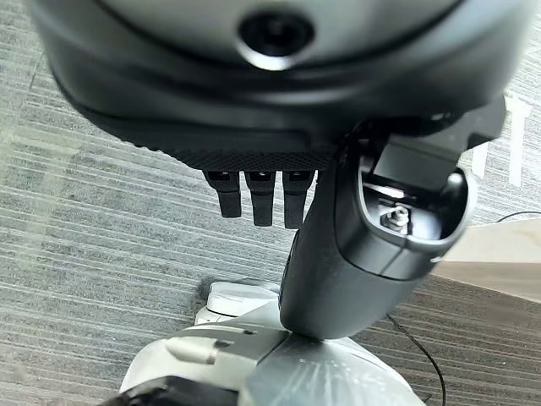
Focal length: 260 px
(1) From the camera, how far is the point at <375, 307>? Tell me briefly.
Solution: Around 8.1 cm.
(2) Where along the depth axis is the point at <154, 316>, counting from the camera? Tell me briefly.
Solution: About 58.9 cm.
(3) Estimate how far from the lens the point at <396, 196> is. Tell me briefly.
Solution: Depth: 6.6 cm.
